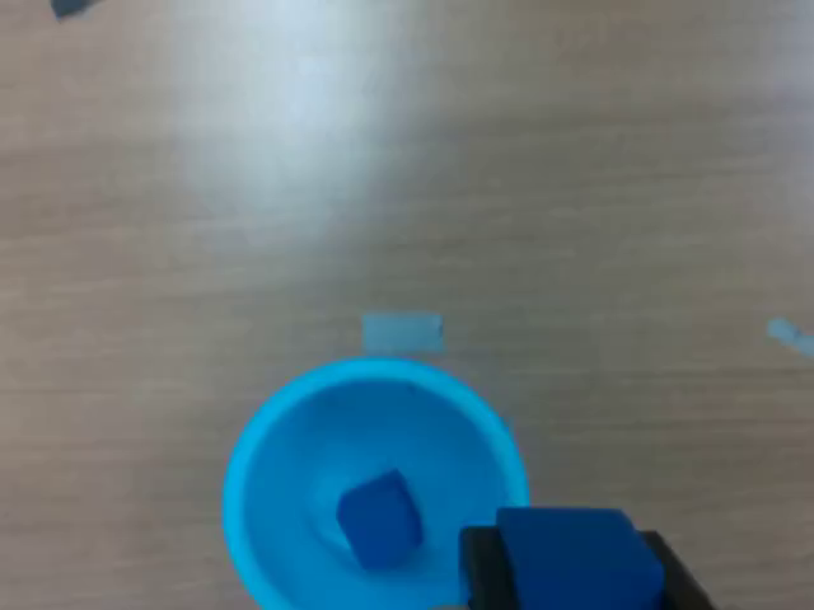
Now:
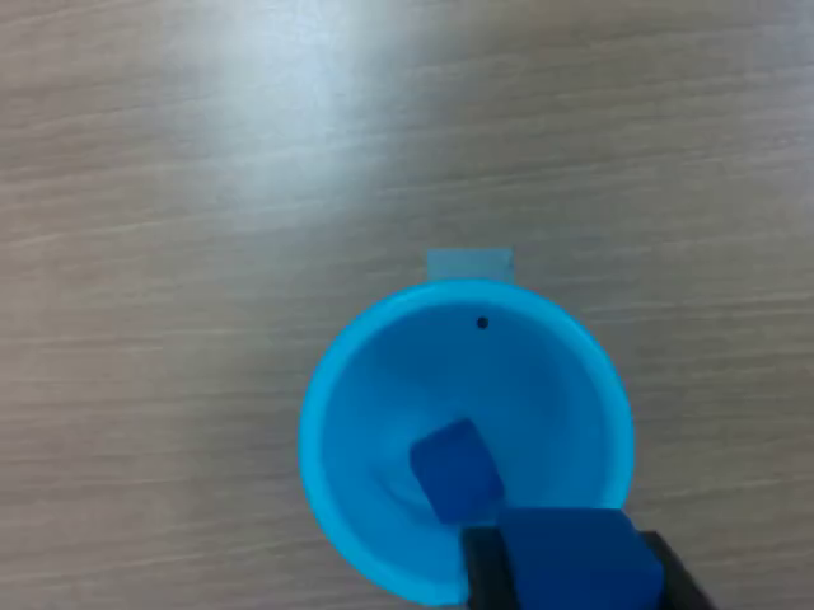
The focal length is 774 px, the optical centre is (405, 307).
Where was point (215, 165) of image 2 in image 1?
[170, 231]
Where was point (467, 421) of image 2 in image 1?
[395, 472]
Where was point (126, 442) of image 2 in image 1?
[78, 484]
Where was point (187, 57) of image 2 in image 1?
[147, 132]
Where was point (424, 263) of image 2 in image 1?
[359, 326]
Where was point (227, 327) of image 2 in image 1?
[175, 379]
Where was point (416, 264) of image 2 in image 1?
[352, 327]
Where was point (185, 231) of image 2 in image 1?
[139, 291]
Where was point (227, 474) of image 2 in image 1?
[170, 516]
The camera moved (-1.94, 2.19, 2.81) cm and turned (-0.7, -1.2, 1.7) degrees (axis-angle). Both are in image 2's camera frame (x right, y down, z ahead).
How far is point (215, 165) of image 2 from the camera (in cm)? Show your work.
In image 1: (170, 231)
Lens distortion: small
Without the rotation = (170, 231) rotated by (0.7, 1.2, -1.7) degrees = (185, 229)
Parallax in y = 229 − 165 = 64 px
Pixels from centre = 229 − 307 = -78 px
Depth = (focal length × move down − pixels from centre × move ahead) / parallax = (774 × 2.19 − (-78) × 2.81) / 64 = (1695.06 − (-219.18)) / 64 = 1914.24 / 64 = 29.9 cm
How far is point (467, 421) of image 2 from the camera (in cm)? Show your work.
In image 1: (395, 472)
Lens distortion: small
Without the rotation = (395, 472) rotated by (0.7, 1.2, -1.7) degrees = (416, 462)
Parallax in x = 416 − 467 = -51 px
Pixels from centre = 416 − 405 = 11 px
Depth = (focal length × move right − pixels from centre × move ahead) / parallax = (774 × (-1.94) − 11 × 2.81) / (-51) = (-1501.56 − 30.91) / (-51) = -1532.47 / (-51) = 30.0 cm
